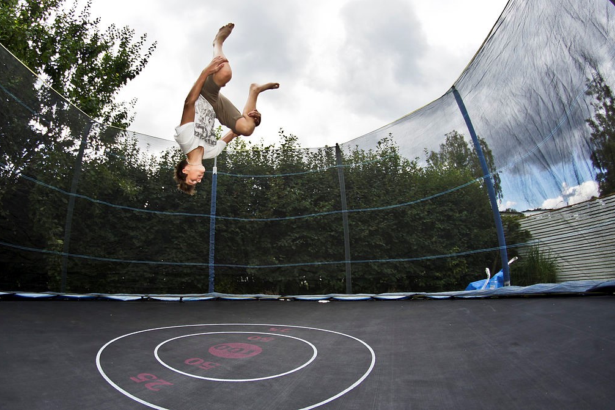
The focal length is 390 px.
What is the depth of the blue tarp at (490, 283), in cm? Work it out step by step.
Opposite edges: (465, 290), (503, 274)
Physical size ≈ 28.7 cm
Size in the image = √((503 - 465)² + (290 - 274)²) = 41 px
Distance = focal length × physical size / size in the image = 390 × 28.7 / 41 = 273.0 cm
